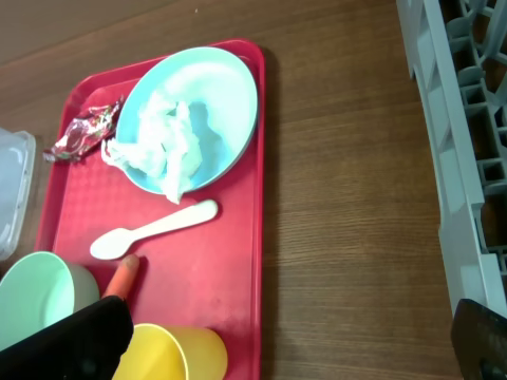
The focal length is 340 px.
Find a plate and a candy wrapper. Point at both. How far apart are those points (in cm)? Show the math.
Plate: at (201, 75), depth ≈ 41.9 cm
Candy wrapper: at (91, 127), depth ≈ 44.3 cm
Offset in the image plane ≈ 16.1 cm
Depth offset = 44.3 − 41.9 = 2.4 cm
Total distance = √(offset in the image plane² + depth offset²) = √(16.1² + 2.4²) = 16.3 cm
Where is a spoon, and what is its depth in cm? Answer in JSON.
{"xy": [109, 247], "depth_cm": 38.0}
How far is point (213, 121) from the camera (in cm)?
39.5
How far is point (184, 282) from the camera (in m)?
0.352
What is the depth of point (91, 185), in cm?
43.2
